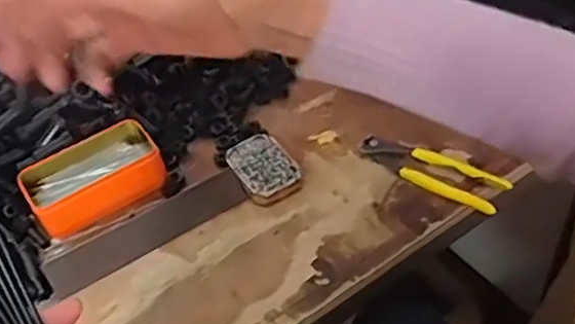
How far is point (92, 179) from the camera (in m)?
0.676
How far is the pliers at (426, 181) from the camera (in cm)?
68.1
